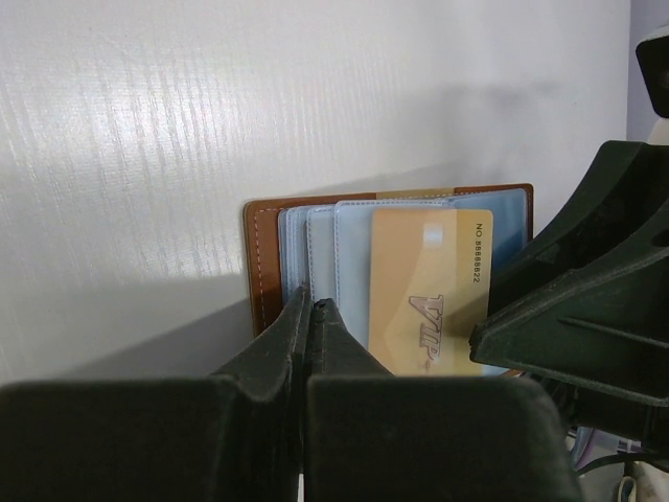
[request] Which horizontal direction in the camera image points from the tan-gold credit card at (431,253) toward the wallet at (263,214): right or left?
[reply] left
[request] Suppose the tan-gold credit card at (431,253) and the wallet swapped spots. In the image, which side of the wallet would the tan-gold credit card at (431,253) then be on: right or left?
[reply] left
